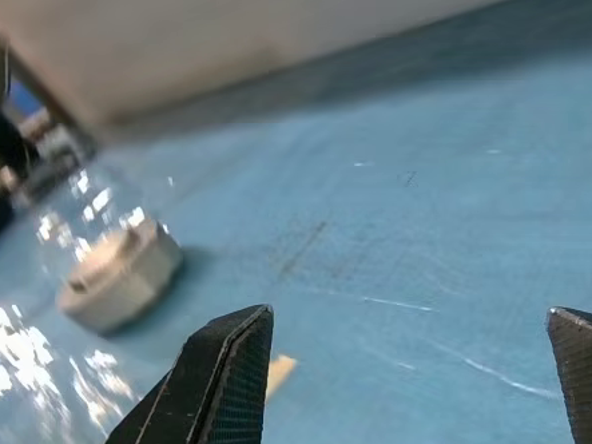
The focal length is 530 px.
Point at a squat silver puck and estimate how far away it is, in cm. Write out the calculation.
Pixel: (123, 276)
Edges: (76, 321), (166, 231)
Apparent span = √((166 − 76)² + (321 − 231)²) = 127 px
Actual span ≈ 9.1 cm
Distance from the camera = focal length × actual span / apparent span = 530 × 9.1 / 127 = 38.0 cm
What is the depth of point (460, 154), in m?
0.335
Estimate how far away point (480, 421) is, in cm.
19.3
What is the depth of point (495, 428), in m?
0.188
